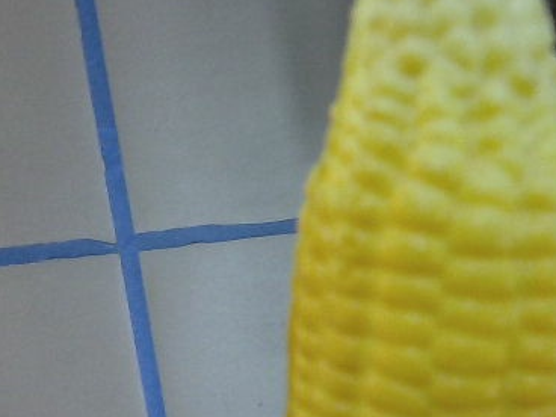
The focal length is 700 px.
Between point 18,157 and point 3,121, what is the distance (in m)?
0.019

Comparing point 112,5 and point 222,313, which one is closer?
point 112,5

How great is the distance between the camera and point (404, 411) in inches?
3.70

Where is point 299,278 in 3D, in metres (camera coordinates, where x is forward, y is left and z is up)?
(0.109, -0.003, -0.011)

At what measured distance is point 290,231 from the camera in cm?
37.3

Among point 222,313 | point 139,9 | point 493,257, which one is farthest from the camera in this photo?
point 222,313

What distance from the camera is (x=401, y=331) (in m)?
0.094

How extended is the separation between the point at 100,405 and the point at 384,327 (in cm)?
33.9

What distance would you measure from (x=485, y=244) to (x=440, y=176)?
0.43 inches

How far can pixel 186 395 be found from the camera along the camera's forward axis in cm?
39.7

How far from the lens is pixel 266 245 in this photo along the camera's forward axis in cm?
37.5

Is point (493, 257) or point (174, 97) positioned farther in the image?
point (174, 97)

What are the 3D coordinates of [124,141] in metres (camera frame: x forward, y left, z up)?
(0.369, 0.078, 0.035)

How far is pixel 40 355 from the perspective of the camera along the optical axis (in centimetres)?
39.9

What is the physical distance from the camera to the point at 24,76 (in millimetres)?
367

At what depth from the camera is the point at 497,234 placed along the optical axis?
91mm

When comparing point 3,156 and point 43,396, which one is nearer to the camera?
point 3,156

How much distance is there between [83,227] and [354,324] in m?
0.303

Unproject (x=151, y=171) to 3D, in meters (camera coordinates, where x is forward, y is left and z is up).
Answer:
(0.372, 0.064, 0.019)

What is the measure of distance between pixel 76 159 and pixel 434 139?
30.6cm

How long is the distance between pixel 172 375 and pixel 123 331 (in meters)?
0.036

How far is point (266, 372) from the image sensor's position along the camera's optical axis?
0.391 m

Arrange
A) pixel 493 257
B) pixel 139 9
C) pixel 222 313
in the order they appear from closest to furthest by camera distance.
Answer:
pixel 493 257, pixel 139 9, pixel 222 313
